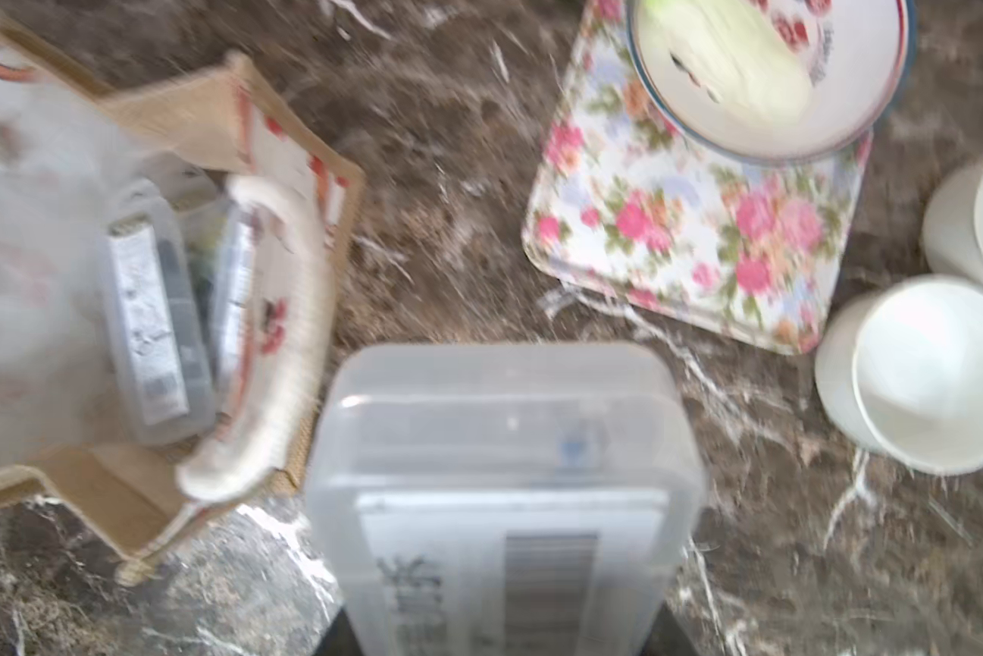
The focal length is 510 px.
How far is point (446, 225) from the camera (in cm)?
37.1
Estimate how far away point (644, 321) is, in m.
0.364
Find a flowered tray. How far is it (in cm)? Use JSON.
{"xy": [705, 236], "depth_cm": 36.5}
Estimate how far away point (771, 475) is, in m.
0.355
